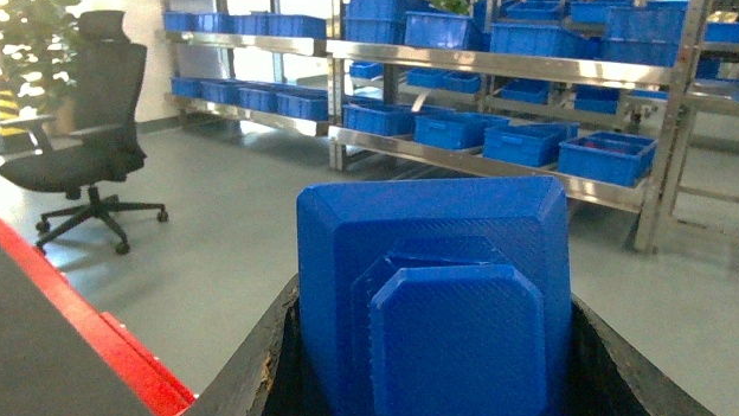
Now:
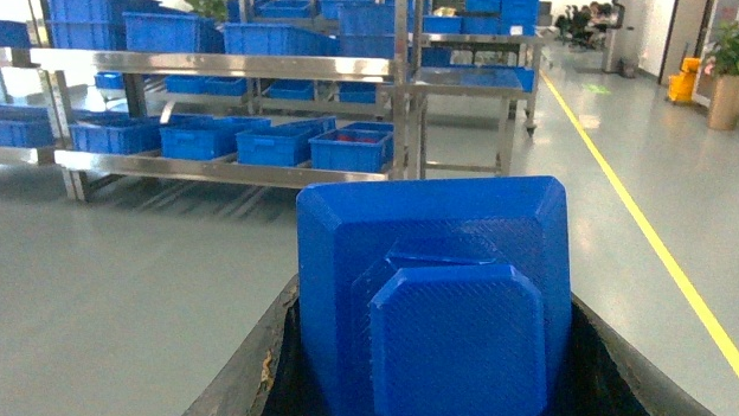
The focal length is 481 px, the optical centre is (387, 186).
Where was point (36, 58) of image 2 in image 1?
[330, 48]
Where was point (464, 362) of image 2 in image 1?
on the gripper
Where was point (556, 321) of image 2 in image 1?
on the gripper
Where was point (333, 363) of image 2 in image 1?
on the gripper
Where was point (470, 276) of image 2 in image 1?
on the gripper
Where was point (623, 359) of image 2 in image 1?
on the gripper
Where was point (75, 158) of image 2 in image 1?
[344, 133]
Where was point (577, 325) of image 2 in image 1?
on the gripper
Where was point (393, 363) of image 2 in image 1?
on the gripper
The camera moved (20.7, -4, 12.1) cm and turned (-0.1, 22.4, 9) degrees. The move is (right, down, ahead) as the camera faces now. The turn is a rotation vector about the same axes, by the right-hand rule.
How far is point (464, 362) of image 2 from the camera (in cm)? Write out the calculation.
In image 1: it moves with the camera, so can't triangulate
Depth ≈ 7.0 cm
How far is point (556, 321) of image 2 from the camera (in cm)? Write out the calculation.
In image 1: it moves with the camera, so can't triangulate
Depth ≈ 7.7 cm
